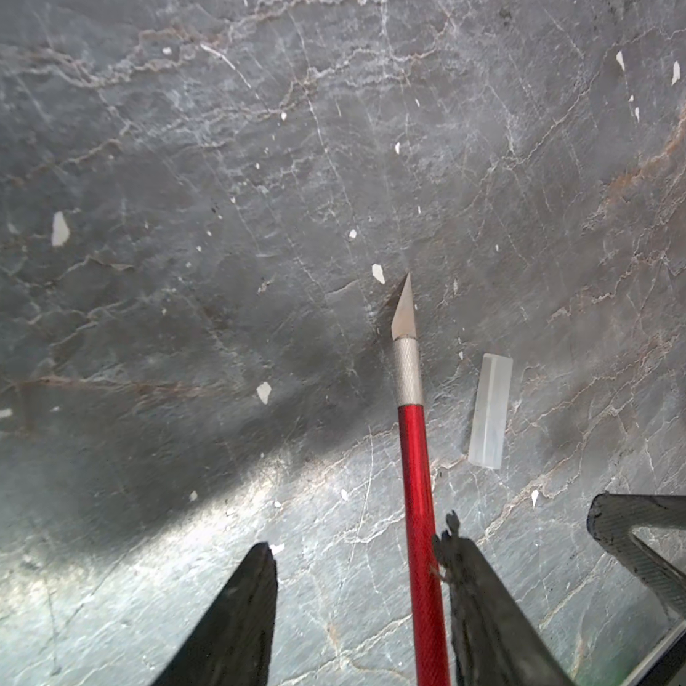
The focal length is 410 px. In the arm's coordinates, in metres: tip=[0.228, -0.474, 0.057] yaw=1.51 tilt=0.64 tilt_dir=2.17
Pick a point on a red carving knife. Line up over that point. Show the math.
Red carving knife: pixel (431, 674)
Spot straight below the gripper: (298, 501)
Error right in the picture ≈ 0.006 m
Error up in the picture ≈ -0.013 m
Picture right, in the arm's axes = (cos(yaw), sin(yaw)) = (cos(1.51), sin(1.51)) = (0.061, 0.998)
Picture up, in the arm's axes = (-sin(yaw), cos(yaw)) = (-0.998, 0.061)
Move = error right × picture right + error up × picture up = 0.006 × (0.061, 0.998) + (-0.013) × (-0.998, 0.061) = (0.013, 0.005) m
Target = tip + move = (0.228, -0.474) + (0.013, 0.005) = (0.241, -0.469) m
Distance to move = √(0.013² + 0.005²) = 0.014 m
Lined up before moving (within 0.02 m)? 0.014 < 0.02, so yes
